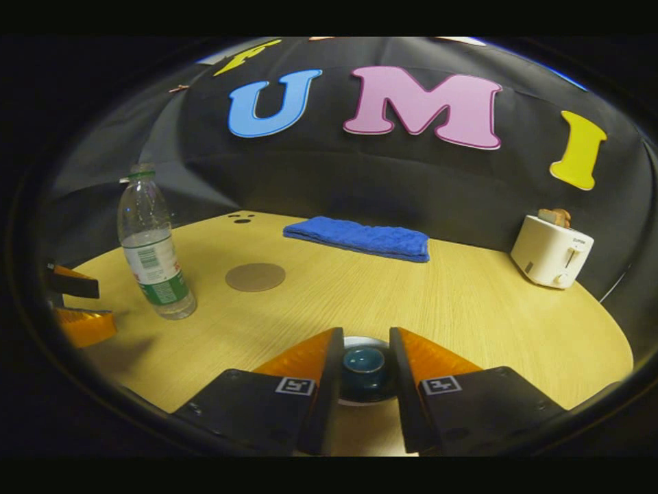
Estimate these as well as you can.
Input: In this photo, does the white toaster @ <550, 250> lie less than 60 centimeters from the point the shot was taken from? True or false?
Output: True
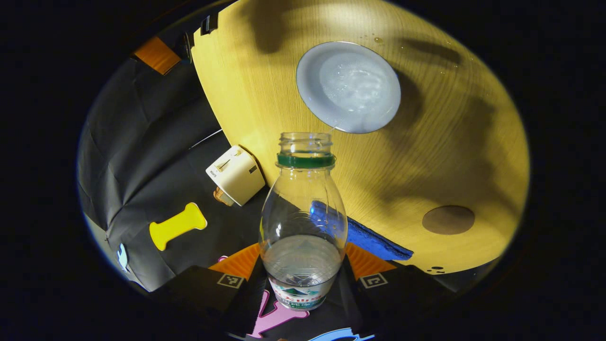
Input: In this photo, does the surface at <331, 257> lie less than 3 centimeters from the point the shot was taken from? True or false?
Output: False
